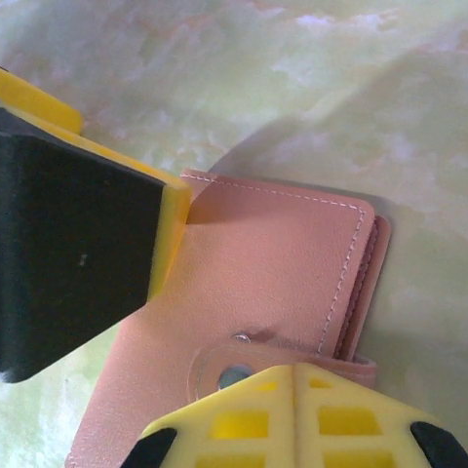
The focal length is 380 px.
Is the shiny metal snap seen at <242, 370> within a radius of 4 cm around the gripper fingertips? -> Yes
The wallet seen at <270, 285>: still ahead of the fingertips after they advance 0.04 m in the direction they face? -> No
